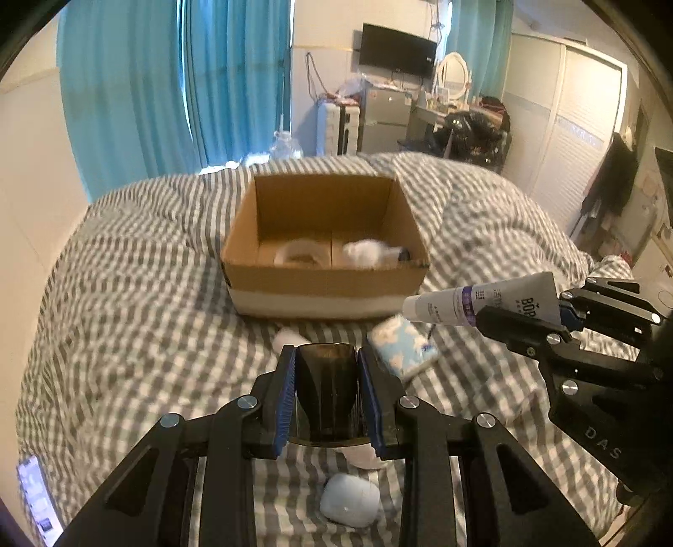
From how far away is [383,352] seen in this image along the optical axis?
0.899 feet

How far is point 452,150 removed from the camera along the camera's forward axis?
1.307 m

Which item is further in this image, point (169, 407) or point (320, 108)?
point (320, 108)

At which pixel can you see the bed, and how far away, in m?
(126, 261), 0.304 m

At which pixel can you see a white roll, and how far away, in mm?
(301,253), 394 mm

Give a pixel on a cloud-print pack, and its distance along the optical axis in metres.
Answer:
(402, 345), 0.273 metres

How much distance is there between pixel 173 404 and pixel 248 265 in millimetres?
147

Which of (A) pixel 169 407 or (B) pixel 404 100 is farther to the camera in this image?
(B) pixel 404 100

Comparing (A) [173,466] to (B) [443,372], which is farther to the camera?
(B) [443,372]

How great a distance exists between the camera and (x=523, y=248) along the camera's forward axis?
0.959ft

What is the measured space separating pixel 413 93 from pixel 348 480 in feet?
8.940

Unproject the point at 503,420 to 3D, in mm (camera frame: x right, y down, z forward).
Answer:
(150, 112, 160)

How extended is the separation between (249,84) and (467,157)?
5.998ft

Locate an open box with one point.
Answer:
(324, 278)

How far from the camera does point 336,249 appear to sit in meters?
0.408

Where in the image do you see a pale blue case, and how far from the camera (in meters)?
(349, 501), 0.152 meters

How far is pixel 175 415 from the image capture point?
0.220 feet

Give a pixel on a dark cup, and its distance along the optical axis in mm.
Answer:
(326, 391), 104 mm

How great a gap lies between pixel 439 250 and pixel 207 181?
529 millimetres

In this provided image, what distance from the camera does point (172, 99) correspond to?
1.308 m

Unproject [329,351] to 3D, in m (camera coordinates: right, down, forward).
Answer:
(0.001, 0.028, 0.113)

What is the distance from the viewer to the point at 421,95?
1.775 meters

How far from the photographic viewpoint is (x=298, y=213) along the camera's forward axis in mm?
407
